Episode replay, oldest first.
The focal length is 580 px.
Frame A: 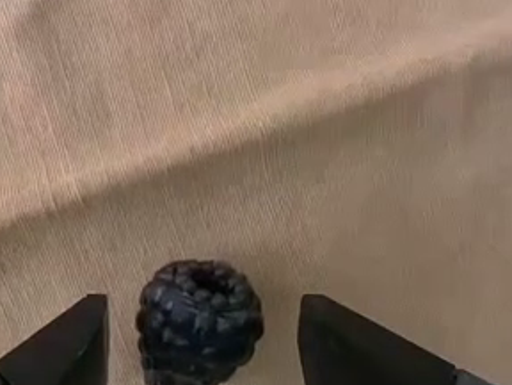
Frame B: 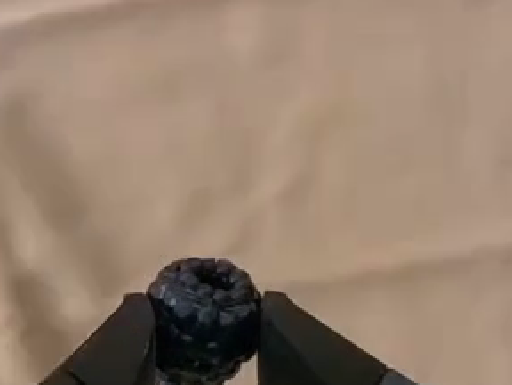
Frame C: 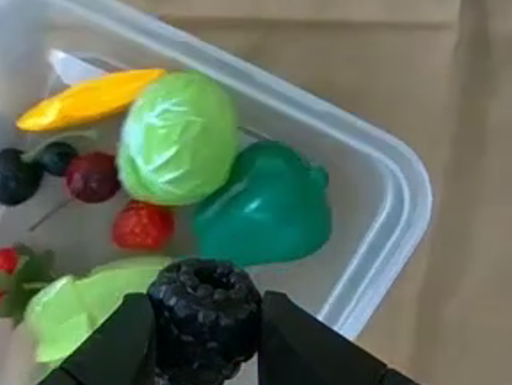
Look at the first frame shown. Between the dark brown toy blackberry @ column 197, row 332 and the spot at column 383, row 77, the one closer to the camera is the dark brown toy blackberry @ column 197, row 332.
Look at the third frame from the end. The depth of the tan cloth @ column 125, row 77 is 10.9 centimetres.
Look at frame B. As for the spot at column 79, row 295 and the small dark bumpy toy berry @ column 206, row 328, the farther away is the spot at column 79, row 295.
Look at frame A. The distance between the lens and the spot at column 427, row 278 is 12.2 centimetres.
